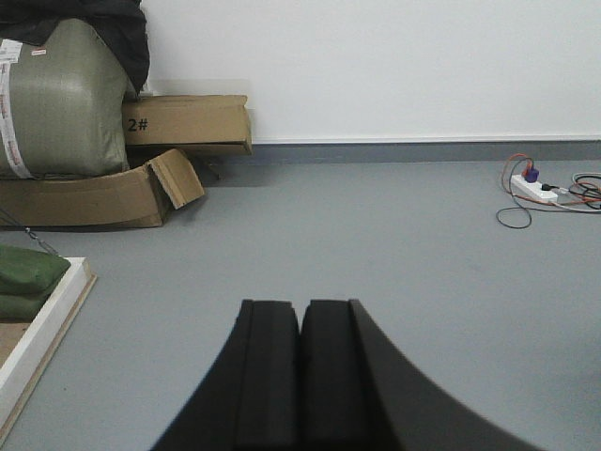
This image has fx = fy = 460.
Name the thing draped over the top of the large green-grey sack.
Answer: Black plastic or cloth
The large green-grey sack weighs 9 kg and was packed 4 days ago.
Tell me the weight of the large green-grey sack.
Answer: 9 kg
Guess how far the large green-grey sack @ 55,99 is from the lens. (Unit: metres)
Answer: 1.60 m.
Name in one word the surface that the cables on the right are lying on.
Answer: Floor
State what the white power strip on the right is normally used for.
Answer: Supplying power to electrical devices
